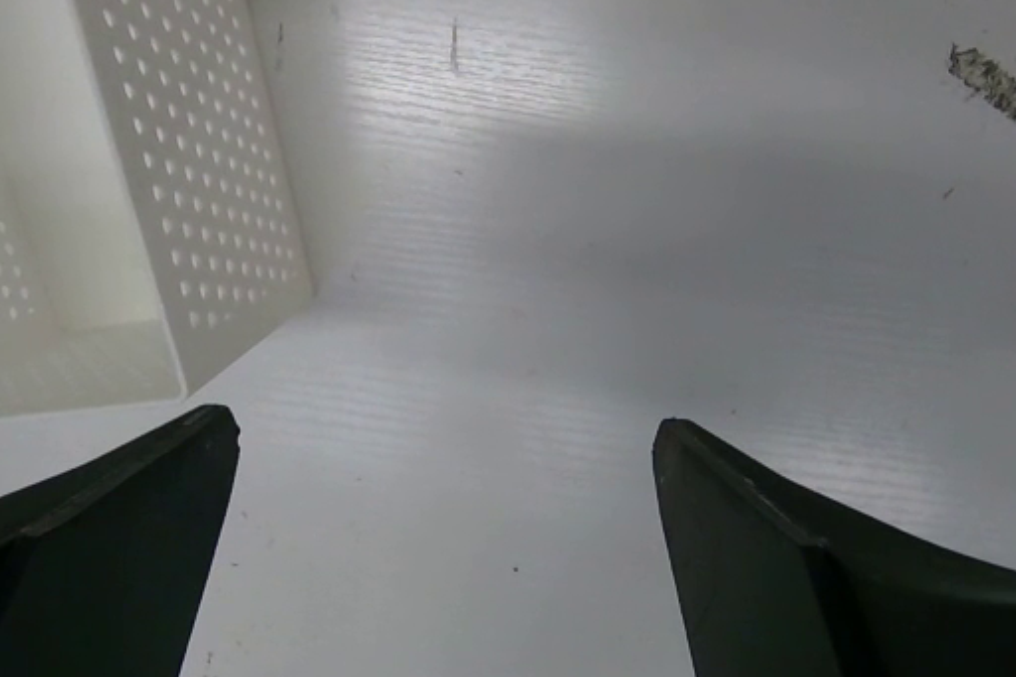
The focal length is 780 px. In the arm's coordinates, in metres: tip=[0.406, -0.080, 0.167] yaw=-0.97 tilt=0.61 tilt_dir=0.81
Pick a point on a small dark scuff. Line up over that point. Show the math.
Small dark scuff: at (973, 66)
Where the gripper would land: (516, 272)
Gap right in the image ≈ 0.145 m
Gap up in the image ≈ 0.072 m
Image right, in the arm's axes = (cos(yaw), sin(yaw)) = (cos(-0.97), sin(-0.97)) = (0.565, -0.825)
Image up, in the arm's axes = (-sin(yaw), cos(yaw)) = (0.825, 0.565)
Move = gap right * image right + gap up * image up = 0.145 * (0.565, -0.825) + 0.072 * (0.825, 0.565) = (0.141, -0.079) m
Target = tip + move = (0.406, -0.080) + (0.141, -0.079) = (0.547, -0.159) m
Length of the move = sqrt(0.141^2 + (-0.079)^2) = 0.162 m
Lined up before the move (within 0.02 m)? 0.162 >= 0.02, so no
